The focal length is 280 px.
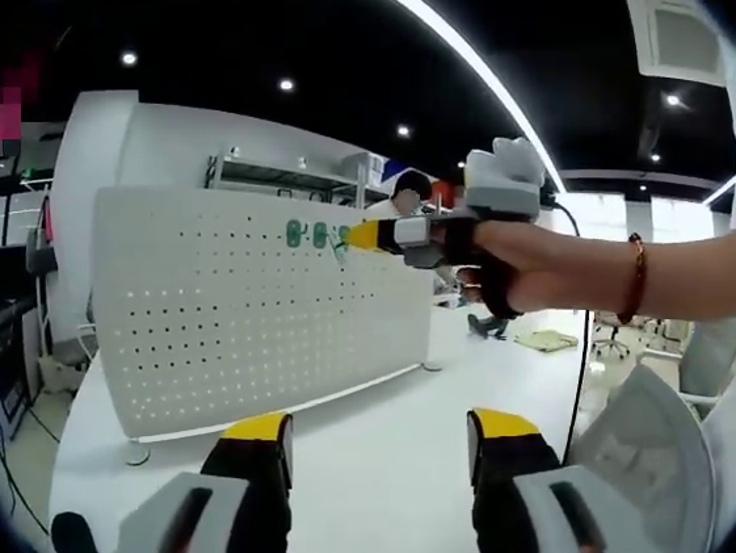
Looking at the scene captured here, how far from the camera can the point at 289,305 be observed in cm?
44.1

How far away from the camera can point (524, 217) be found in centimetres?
19.6

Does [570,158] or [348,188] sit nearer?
[348,188]

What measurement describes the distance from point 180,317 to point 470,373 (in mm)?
647

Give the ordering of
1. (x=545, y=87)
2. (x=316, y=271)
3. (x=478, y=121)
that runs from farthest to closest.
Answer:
(x=478, y=121)
(x=545, y=87)
(x=316, y=271)

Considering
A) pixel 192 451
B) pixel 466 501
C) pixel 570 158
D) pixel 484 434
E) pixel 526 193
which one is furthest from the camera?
pixel 570 158

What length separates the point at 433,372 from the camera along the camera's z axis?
2.168 feet

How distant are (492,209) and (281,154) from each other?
3.123 m

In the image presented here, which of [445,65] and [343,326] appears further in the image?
[445,65]

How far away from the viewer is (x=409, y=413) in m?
0.467

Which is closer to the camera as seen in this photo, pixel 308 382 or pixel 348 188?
pixel 308 382

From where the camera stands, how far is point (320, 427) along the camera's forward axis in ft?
1.347

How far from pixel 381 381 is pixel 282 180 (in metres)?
2.545

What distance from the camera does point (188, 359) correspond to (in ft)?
1.077

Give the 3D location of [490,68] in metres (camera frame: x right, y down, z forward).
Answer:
(0.945, -1.653, 1.582)

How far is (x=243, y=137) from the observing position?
2475 mm

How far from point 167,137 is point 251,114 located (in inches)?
38.22

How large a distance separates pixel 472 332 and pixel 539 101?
311.1 centimetres

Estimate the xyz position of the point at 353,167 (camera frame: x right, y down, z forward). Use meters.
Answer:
(-0.176, -1.294, 3.126)

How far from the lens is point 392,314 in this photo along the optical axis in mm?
614

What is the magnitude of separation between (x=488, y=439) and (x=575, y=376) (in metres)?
0.735

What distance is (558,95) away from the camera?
208.9cm

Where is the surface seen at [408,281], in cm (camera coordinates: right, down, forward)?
(9.5, 1.2, 64.4)
